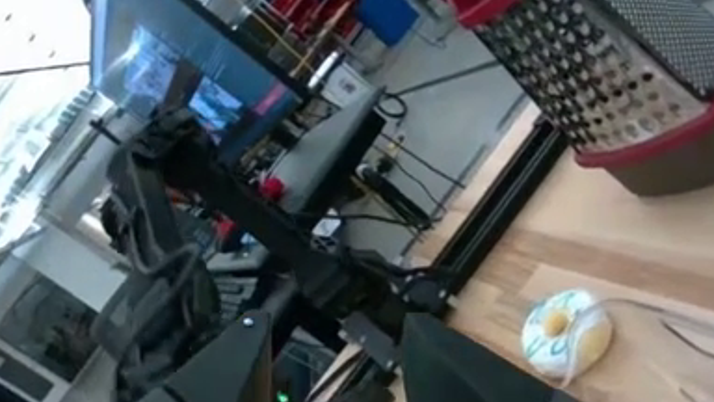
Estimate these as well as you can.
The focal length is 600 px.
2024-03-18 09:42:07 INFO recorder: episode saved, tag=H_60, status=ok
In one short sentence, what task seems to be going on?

A robot seems to be handling items on a wooden tabletop.

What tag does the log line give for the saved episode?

The tag is H_60.

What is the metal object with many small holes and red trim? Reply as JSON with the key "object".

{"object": "grater"}

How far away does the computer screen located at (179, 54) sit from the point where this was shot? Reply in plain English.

The distance from the camera to the computer screen located at (179, 54) comes out to 1142 millimetres.

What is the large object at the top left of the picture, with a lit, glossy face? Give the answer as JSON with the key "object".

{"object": "monitor"}

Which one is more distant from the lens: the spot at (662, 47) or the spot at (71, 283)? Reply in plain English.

Between the spot at (71, 283) and the spot at (662, 47), the one that lies farther from the camera is the spot at (71, 283).

